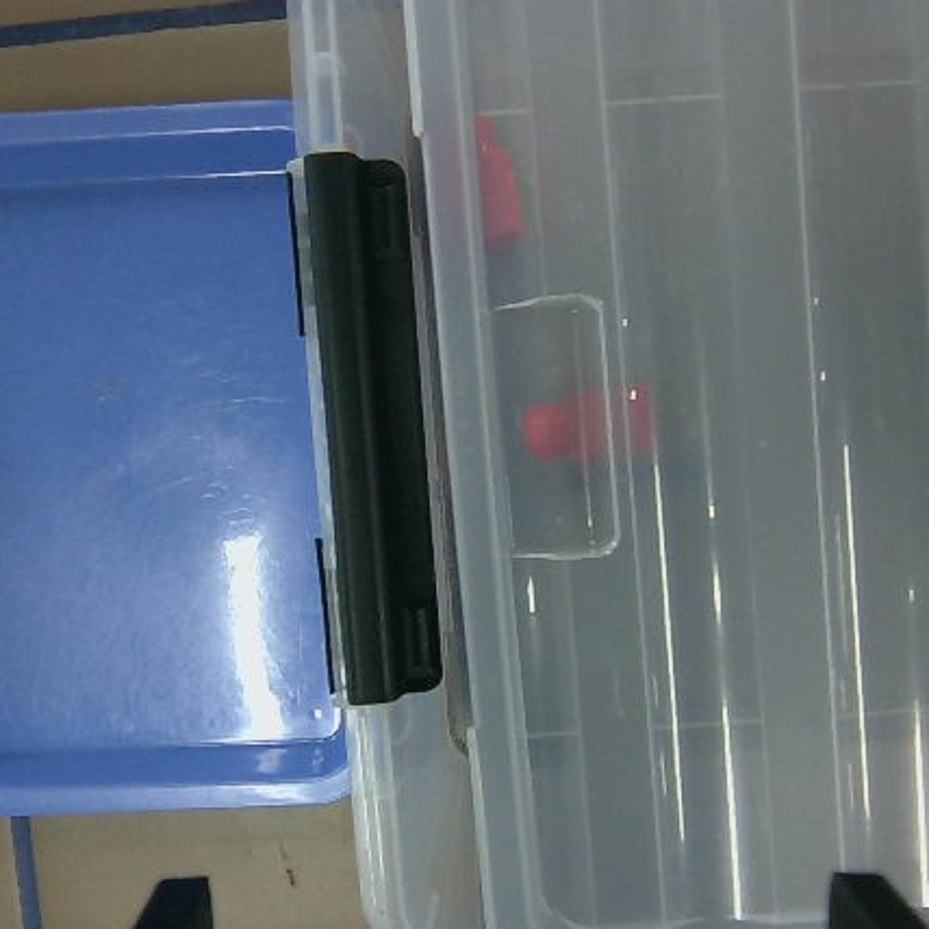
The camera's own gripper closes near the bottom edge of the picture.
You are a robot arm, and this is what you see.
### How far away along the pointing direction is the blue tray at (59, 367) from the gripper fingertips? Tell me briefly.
Around 352 mm forward.

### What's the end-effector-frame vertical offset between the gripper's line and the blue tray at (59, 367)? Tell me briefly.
A correction of 99 mm up.

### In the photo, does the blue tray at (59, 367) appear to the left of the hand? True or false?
True

